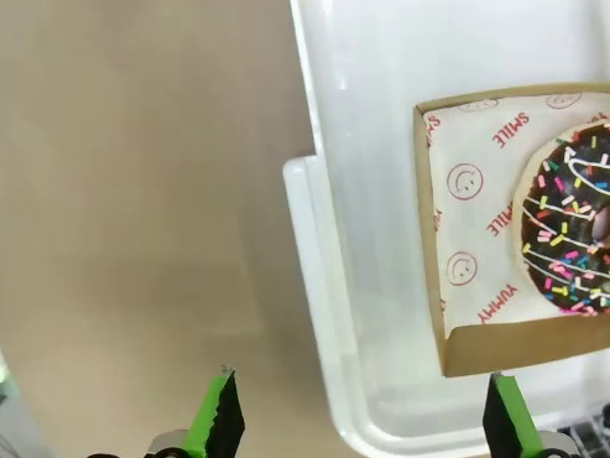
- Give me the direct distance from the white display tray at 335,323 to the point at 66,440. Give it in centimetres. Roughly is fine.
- I'd say 26 cm.
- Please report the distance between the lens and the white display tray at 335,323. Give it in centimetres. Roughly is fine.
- Maybe 21 cm.
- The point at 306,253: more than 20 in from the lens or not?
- No.
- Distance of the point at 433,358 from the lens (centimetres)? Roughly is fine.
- The point at 433,358 sits about 23 cm away.
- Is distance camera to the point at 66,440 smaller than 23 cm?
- No.
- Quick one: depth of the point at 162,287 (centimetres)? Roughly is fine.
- It's 25 cm away.
